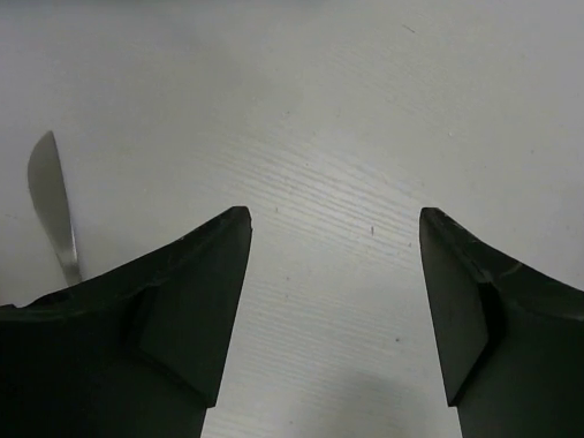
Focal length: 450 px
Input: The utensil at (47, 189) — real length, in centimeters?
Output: 6.6
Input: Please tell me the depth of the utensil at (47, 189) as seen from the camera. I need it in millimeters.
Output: 224
